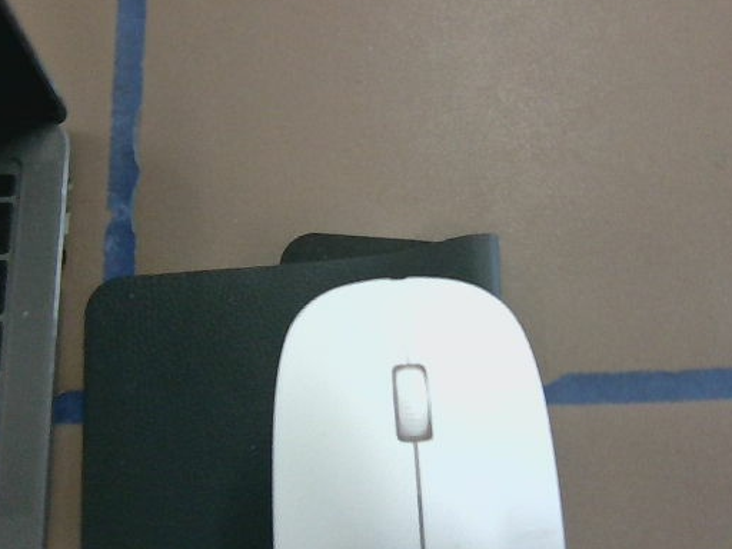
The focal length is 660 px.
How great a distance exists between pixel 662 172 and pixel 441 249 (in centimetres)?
8.3

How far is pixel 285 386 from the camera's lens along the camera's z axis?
14.9cm

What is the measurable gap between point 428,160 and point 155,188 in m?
0.090

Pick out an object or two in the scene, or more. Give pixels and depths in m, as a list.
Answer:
- mouse (418, 459): 0.142 m

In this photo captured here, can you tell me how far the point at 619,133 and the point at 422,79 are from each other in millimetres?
71

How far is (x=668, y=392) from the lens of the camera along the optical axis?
20.7 cm

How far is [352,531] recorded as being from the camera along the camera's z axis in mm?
137

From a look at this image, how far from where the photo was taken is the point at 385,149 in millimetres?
225

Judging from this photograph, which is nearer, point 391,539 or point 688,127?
point 391,539

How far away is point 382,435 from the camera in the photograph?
0.143 m

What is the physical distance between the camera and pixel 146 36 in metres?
0.233

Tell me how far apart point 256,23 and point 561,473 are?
0.595ft

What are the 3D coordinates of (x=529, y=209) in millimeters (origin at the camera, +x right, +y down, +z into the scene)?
(55, -22, 222)

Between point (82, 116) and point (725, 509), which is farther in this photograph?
point (82, 116)

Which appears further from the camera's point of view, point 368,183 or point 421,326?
point 368,183

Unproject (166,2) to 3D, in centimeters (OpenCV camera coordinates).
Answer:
(-7.0, -9.6, 23.7)

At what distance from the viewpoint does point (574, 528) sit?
7.66 inches

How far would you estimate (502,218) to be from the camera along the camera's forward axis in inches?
8.68
